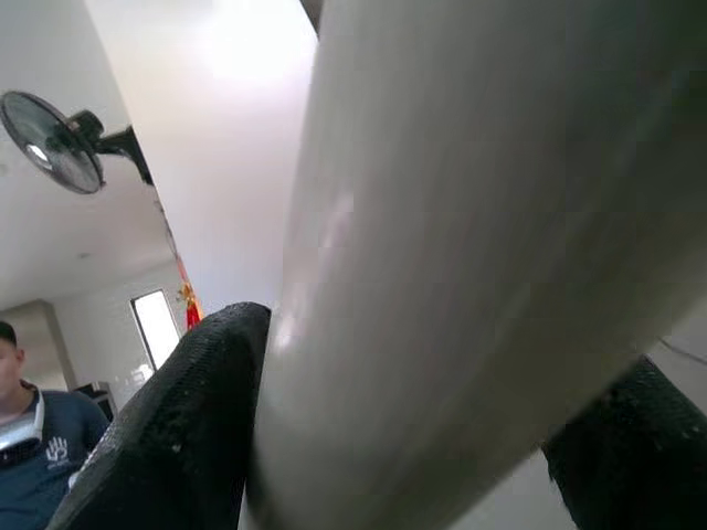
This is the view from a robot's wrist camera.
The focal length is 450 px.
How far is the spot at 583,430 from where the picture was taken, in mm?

Approximately 67 millimetres.

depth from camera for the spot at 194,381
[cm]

6.2 centimetres or so.

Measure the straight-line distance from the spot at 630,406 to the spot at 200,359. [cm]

Roughly 6.1 centimetres.

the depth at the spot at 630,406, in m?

It's 0.062 metres away.

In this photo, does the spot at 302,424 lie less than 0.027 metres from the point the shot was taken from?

Nope

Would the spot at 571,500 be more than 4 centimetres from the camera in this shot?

Yep

